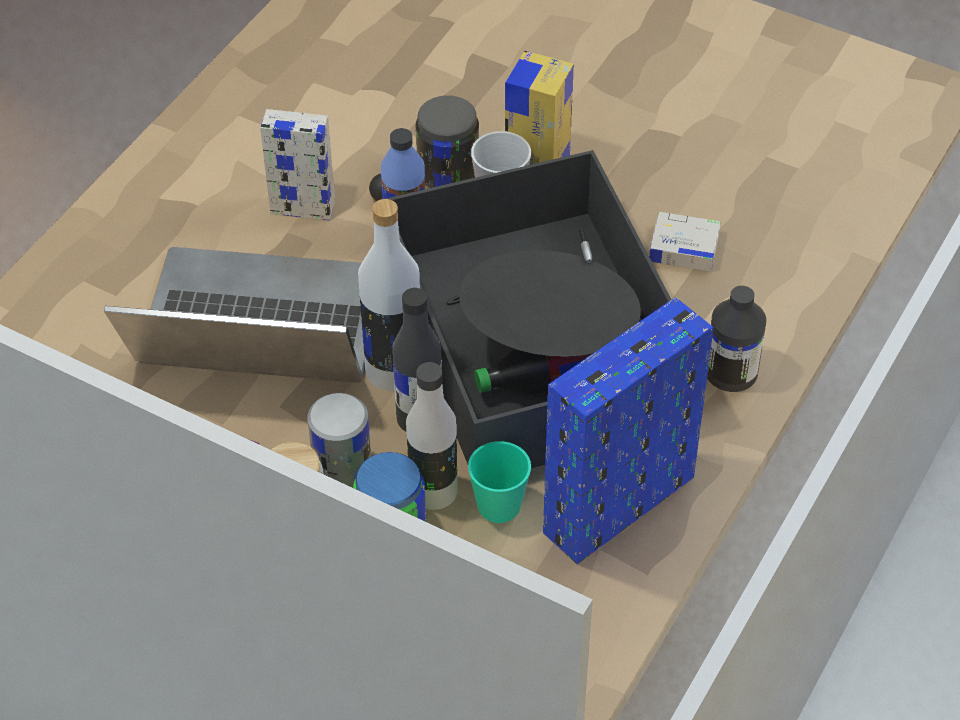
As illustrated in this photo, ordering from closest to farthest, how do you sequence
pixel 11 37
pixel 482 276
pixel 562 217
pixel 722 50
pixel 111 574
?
pixel 111 574 < pixel 482 276 < pixel 562 217 < pixel 722 50 < pixel 11 37

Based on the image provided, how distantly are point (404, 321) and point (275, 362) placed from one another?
0.762ft

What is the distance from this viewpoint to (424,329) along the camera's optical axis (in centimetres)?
242.0

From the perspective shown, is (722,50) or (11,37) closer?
(722,50)

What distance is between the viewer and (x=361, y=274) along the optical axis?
246.5 cm

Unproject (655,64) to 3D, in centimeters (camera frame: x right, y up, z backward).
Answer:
(26.4, 44.5, -300.2)

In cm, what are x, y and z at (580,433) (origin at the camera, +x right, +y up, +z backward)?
(11.2, -8.2, -223.0)

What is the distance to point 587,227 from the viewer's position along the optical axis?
9.121 feet

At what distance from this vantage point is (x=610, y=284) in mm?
2595

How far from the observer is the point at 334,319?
265.9 centimetres

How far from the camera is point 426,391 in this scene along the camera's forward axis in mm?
2321

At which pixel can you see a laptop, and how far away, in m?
[255, 298], 2.684 m

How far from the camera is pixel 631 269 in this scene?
2.657 meters

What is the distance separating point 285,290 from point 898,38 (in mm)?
1806

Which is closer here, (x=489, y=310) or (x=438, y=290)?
(x=489, y=310)

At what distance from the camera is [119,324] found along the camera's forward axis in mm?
2487

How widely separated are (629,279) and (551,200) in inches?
6.66

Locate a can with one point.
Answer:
(340,435)

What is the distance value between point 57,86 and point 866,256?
1849mm
